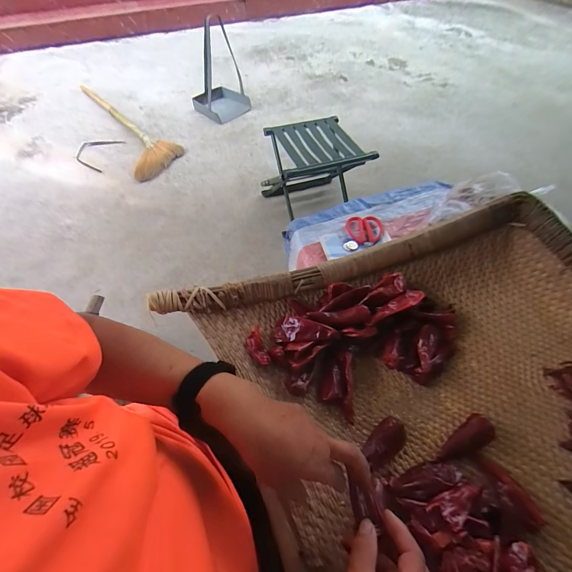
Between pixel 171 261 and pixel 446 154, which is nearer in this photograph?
pixel 171 261

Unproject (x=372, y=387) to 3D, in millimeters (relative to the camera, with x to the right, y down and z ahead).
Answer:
(138, 161, 482)

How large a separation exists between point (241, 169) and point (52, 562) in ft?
5.385

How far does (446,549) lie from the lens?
32.4 cm

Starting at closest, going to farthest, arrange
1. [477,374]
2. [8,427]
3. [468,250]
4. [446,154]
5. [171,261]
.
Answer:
[8,427] < [477,374] < [468,250] < [171,261] < [446,154]

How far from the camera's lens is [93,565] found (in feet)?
0.516

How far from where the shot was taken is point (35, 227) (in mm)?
1350

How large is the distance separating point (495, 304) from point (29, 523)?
659 millimetres

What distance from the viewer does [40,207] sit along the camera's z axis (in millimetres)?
1426

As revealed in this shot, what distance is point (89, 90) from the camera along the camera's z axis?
1.927 meters

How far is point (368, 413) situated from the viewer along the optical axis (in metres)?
0.459

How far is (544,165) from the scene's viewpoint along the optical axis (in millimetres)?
1474

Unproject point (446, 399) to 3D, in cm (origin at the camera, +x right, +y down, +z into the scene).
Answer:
(25.1, 17.8, 47.4)

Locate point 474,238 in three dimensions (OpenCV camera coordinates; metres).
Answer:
(0.342, -0.086, 0.550)

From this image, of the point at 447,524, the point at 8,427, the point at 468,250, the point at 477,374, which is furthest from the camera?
the point at 468,250

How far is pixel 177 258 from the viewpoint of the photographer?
4.050 ft

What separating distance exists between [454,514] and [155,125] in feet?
7.122

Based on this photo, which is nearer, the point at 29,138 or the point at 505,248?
the point at 505,248

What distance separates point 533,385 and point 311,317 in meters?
0.373

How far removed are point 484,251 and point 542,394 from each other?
0.825ft

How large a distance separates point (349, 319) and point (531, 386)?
0.313 metres

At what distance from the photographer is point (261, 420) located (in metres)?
0.278

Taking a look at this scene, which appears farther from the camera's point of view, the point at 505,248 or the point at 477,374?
the point at 505,248
